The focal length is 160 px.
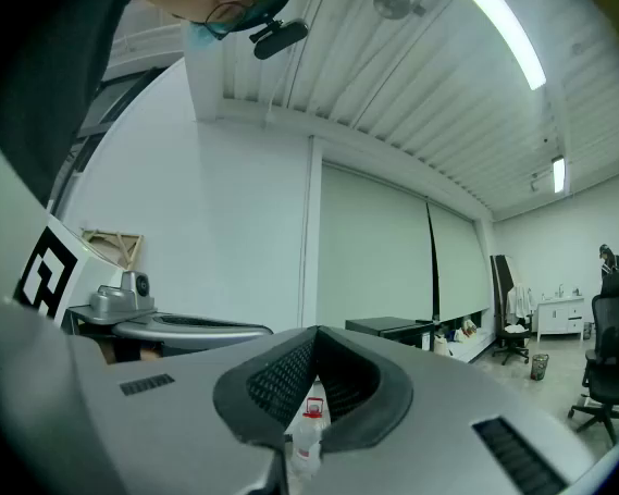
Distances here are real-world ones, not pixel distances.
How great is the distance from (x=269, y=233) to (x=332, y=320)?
92.7 centimetres

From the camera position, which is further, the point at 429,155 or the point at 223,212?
the point at 429,155

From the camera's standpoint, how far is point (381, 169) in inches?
71.38

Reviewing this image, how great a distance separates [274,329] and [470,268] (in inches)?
129.07

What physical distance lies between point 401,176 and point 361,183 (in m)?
0.617

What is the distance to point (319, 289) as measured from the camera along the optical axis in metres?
1.415

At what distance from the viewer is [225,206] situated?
1.196 meters

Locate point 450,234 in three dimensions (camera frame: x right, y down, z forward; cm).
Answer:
(235.0, -22.3, 218.7)

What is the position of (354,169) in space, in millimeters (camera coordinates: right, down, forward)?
(535, -960, 1844)

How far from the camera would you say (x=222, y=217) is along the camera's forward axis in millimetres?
1174

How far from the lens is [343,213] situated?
166.4 cm

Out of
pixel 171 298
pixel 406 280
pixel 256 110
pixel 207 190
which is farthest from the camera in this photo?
pixel 406 280

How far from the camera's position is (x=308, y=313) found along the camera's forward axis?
1.160 metres

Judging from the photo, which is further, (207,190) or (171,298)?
(207,190)

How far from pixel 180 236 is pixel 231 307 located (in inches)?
25.39

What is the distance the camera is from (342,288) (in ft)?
4.847

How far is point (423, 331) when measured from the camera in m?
0.728

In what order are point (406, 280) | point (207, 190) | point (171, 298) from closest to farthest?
point (171, 298) → point (207, 190) → point (406, 280)

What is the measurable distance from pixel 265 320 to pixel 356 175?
1810 millimetres

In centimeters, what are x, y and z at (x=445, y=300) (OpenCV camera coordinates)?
(187.2, 74.5, 178.9)

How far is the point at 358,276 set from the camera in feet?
5.092

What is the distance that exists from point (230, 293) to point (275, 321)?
1.258 ft

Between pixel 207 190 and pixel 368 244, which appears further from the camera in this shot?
pixel 368 244
